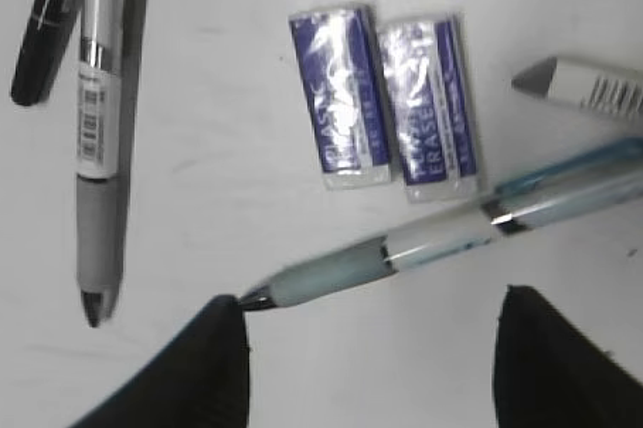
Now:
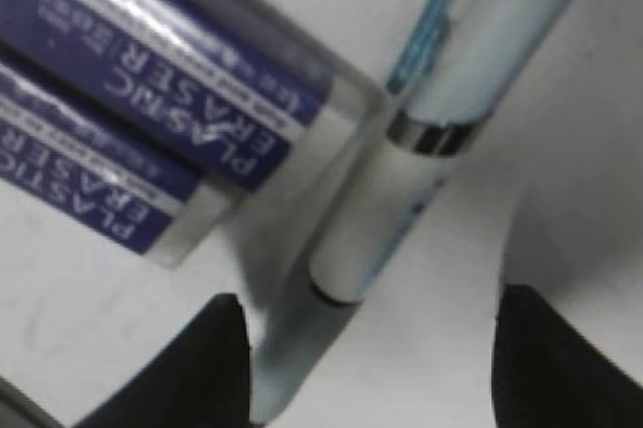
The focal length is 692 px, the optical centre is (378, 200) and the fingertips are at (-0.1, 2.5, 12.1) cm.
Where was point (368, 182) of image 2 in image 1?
[455, 219]
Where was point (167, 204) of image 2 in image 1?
[365, 160]
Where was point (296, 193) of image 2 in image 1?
[425, 198]
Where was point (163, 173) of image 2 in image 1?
[379, 145]
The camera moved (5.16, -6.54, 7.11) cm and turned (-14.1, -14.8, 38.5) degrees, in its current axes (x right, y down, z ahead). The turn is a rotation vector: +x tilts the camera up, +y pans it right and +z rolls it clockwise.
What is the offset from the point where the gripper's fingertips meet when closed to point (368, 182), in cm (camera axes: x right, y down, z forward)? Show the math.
Match in image 1: (455, 219)
Lens distortion: small
Without the rotation = (455, 219) rotated by (14.1, 14.8, -38.5) degrees = (574, -66)
Shift in y = -66 - 182 = -248 px
Pixels from centre = -66 - 200 = -266 px
Depth = (focal length * move down - pixels from centre * move ahead) / shift = (692 * (-6.54) - (-266) * 7.11) / (-248) = (-4525.68 - (-1891.26)) / (-248) = -2634.42 / (-248) = 10.6 cm
Right of the camera = (x - centre x) * depth / focal length = (368 - 378) * 10.6 / 692 = -0.2 cm
Down from the camera = (y - centre y) * depth / focal length = (182 - 200) * 10.6 / 692 = -0.3 cm
Offset = (right, down, depth) - fingertips = (-0.2, -0.3, 10.6) - (-0.1, 2.5, 12.1) = (-0.1, -2.8, -1.5) cm
If I closed now, would that point be between the fingertips? no
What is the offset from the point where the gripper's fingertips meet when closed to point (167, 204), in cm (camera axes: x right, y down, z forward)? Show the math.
Match in image 1: (365, 160)
Lens distortion: small
Without the rotation = (365, 160) rotated by (14.1, 14.8, -38.5) degrees = (455, -50)
Shift in x = 455 - 167 = 288 px
Pixels from centre = 455 - 378 = 77 px
Depth = (focal length * move right - pixels from centre * move ahead) / shift = (692 * 5.16 - 77 * 7.11) / 288 = (3570.72 - 547.47) / 288 = 3023.25 / 288 = 10.5 cm
Right of the camera = (x - centre x) * depth / focal length = (167 - 378) * 10.5 / 692 = -3.2 cm
Down from the camera = (y - centre y) * depth / focal length = (204 - 200) * 10.5 / 692 = 0.1 cm
Offset = (right, down, depth) - fingertips = (-3.2, 0.1, 10.5) - (-0.1, 2.5, 12.1) = (-3.1, -2.4, -1.6) cm
If I closed now, would that point be between the fingertips? no
